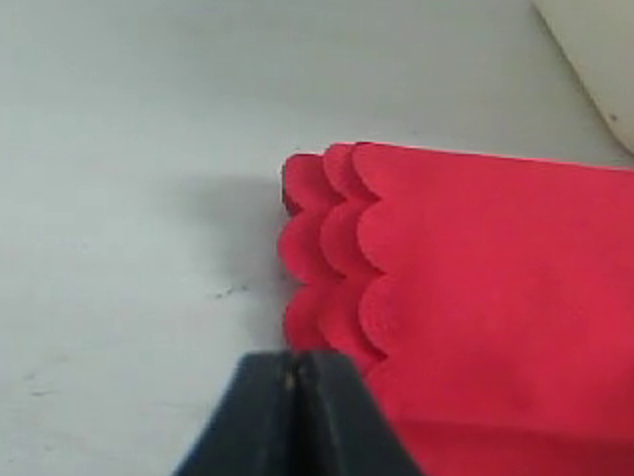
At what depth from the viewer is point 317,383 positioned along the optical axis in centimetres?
10.7

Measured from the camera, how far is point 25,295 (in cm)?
37.4

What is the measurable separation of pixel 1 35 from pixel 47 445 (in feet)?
0.90

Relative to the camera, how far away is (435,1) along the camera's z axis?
60.5 cm

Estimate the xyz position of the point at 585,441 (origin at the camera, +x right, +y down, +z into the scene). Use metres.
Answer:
(0.090, 0.068, 0.341)

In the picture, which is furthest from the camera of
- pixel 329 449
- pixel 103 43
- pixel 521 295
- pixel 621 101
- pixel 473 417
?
pixel 103 43

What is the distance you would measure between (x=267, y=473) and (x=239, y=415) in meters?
0.01

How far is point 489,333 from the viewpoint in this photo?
1.202ft

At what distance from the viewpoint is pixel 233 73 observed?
0.52m

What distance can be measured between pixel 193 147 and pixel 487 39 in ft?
0.69

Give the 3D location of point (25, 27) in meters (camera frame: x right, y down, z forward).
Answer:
(-0.160, -0.115, 0.530)

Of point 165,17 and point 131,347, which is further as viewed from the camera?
point 165,17

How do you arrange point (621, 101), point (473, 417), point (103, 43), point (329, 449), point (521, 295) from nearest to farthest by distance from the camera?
1. point (329, 449)
2. point (473, 417)
3. point (521, 295)
4. point (621, 101)
5. point (103, 43)

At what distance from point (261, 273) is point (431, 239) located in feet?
0.23

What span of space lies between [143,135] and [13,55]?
3.88 inches

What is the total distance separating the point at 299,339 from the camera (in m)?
0.36

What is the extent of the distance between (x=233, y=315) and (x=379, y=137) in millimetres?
146

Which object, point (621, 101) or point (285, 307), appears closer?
point (285, 307)

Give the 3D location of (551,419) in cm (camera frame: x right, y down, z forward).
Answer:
(8.0, 6.1, 34.6)

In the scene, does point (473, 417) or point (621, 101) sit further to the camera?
point (621, 101)

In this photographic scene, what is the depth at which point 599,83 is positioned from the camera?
0.51 meters

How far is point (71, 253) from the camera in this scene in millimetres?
394

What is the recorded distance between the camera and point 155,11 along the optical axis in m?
0.56
